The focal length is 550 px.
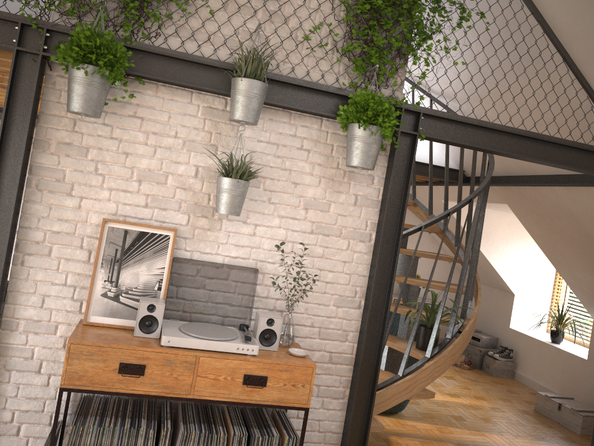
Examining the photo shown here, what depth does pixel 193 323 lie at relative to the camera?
10.4ft

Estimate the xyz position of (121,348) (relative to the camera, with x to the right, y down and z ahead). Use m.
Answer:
(-0.87, 0.62, 2.76)

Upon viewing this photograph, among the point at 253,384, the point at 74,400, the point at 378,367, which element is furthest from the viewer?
the point at 378,367

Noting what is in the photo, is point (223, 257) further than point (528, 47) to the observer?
No

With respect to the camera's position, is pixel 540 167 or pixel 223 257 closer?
pixel 223 257

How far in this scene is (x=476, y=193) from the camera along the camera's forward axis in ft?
13.3

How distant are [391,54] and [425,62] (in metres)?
0.22

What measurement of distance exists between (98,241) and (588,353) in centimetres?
614

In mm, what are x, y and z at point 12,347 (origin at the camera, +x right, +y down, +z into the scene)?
(-1560, 679, 3066)

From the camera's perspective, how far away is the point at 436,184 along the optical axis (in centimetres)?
688

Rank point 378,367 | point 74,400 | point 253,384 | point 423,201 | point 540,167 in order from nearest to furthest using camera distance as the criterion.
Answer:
point 253,384, point 74,400, point 378,367, point 540,167, point 423,201

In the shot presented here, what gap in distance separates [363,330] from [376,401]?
0.57 meters

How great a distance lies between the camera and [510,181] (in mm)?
5502

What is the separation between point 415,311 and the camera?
4.51m

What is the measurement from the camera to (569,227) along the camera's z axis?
534 cm

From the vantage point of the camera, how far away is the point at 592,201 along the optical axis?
4735mm

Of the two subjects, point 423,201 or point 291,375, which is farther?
point 423,201

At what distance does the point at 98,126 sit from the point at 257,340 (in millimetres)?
1492

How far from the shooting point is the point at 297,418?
3483 mm

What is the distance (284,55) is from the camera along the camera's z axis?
10.8ft

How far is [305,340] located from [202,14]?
6.72ft

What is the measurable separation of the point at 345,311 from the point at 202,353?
1.03 m

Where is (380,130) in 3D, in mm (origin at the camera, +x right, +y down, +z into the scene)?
(479, -529, 3147)
